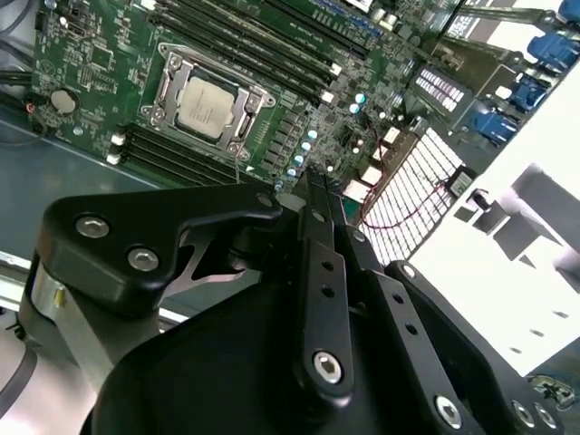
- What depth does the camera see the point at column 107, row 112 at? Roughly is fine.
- roughly 0.32 meters
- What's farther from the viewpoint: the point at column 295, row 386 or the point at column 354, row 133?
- the point at column 354, row 133
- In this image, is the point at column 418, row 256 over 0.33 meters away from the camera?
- no
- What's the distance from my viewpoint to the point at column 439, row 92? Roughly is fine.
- roughly 0.24 meters
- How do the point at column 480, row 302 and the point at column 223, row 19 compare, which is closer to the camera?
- the point at column 223, row 19
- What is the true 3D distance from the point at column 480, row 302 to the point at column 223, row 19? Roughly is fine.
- roughly 0.43 meters
